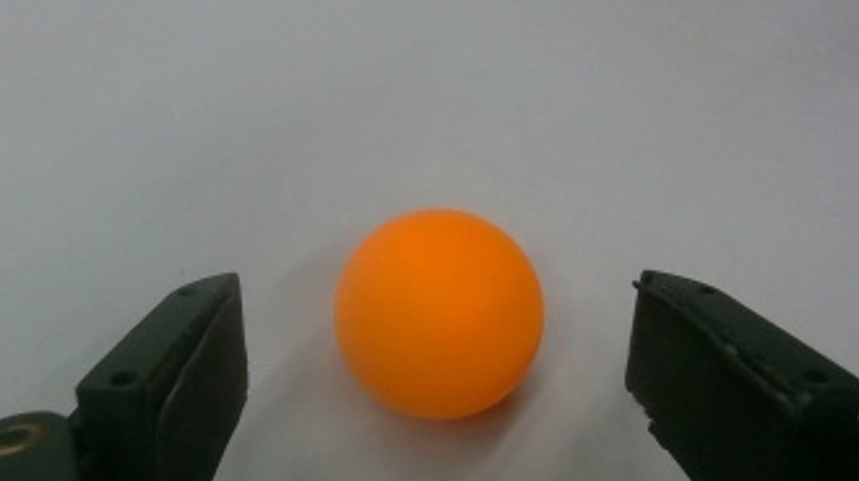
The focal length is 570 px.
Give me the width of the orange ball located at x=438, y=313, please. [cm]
3.7 centimeters
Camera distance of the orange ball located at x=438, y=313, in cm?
9.3 centimeters
